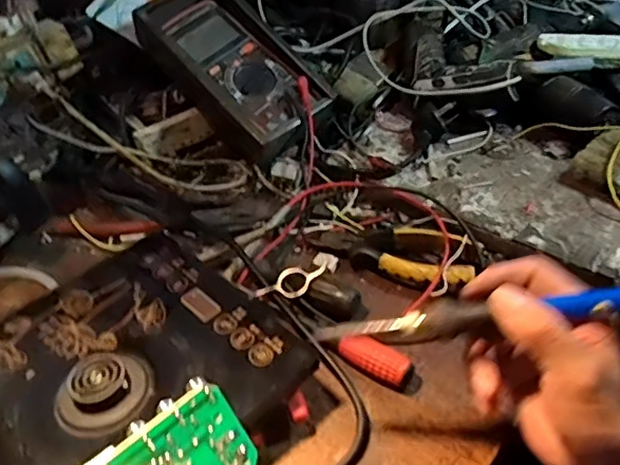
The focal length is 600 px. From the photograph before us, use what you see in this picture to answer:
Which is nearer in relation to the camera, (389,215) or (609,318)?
(609,318)

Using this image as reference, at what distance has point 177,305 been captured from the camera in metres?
0.445

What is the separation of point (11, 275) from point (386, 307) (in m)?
0.331

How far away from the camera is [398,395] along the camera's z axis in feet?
1.391

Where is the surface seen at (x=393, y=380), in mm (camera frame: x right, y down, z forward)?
(59, 105, 418)

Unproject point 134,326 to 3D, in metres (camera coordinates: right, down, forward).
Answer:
(-0.125, 0.067, 0.434)

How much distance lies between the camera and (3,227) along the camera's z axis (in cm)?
58.0

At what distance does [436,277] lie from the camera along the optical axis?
478 mm

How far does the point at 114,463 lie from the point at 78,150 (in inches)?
16.84

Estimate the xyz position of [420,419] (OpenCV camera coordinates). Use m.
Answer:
(0.077, 0.129, 0.408)

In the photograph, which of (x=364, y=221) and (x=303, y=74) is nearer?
(x=364, y=221)

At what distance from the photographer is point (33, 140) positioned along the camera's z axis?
675mm

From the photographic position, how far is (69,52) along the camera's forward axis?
24.51 inches

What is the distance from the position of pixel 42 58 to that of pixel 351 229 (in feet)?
1.158

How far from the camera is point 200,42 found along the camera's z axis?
0.635 m

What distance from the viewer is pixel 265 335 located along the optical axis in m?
0.414

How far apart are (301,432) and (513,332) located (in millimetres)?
171

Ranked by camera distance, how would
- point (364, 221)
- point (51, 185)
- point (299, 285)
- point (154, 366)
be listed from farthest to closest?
point (51, 185)
point (364, 221)
point (299, 285)
point (154, 366)

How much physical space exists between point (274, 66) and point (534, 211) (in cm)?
30.8

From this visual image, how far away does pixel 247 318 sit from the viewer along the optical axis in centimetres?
42.7

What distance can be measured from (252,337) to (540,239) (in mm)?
248

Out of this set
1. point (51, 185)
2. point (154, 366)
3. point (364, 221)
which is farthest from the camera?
point (51, 185)

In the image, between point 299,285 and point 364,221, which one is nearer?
point 299,285
